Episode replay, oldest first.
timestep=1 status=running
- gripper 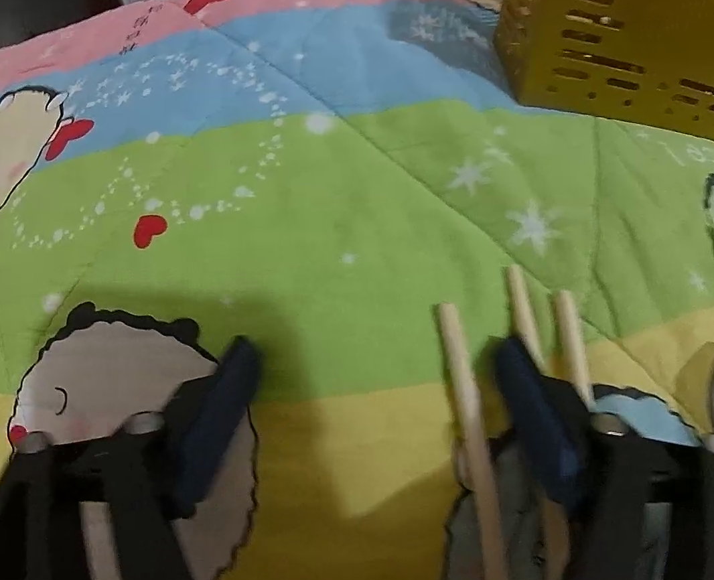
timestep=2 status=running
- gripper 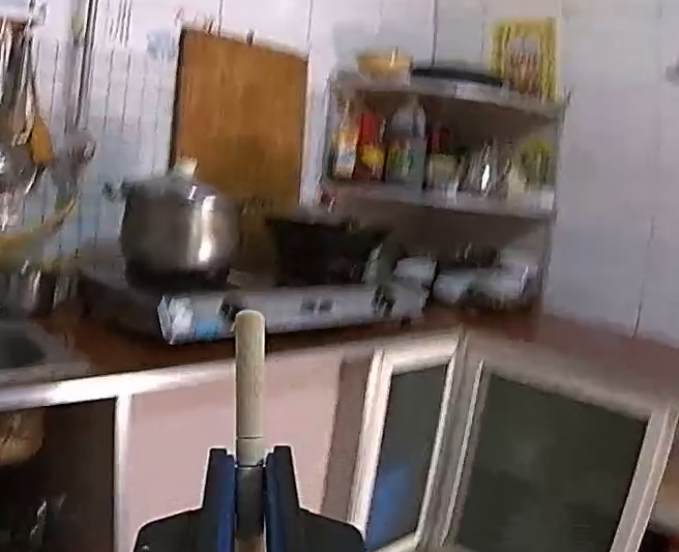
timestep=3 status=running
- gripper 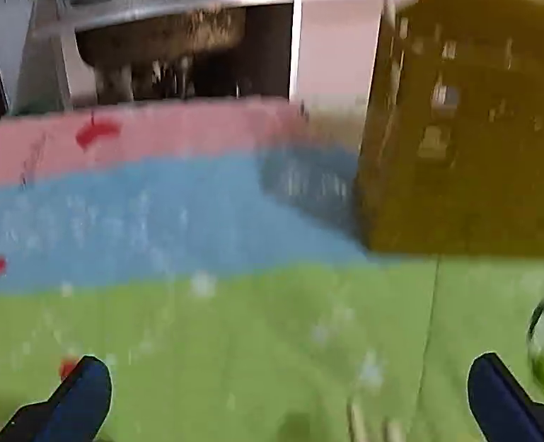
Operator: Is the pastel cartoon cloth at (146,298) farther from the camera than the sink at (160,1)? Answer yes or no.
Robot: No.
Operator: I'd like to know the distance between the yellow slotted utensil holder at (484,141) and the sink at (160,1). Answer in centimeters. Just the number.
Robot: 86.9
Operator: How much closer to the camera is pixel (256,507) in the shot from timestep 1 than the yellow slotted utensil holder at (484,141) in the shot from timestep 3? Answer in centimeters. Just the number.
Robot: 10.7
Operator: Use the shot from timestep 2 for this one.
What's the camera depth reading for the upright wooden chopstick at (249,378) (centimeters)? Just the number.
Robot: 13.4
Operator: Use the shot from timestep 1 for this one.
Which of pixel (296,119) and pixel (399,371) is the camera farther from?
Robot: pixel (296,119)
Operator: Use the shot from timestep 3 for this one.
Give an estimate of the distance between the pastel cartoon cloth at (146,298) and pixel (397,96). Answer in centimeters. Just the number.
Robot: 16.3
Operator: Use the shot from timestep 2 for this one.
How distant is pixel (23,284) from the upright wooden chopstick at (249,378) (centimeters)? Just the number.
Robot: 125.1
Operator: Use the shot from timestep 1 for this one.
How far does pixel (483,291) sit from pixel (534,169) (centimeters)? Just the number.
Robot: 6.2
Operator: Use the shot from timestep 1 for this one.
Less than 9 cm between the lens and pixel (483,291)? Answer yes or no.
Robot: No.
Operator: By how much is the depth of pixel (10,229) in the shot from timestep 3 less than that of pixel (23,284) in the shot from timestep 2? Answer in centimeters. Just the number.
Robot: 95.7
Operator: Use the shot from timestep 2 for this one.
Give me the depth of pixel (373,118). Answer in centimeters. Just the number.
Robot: 196.0
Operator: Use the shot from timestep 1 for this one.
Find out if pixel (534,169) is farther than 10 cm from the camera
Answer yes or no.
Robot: Yes.
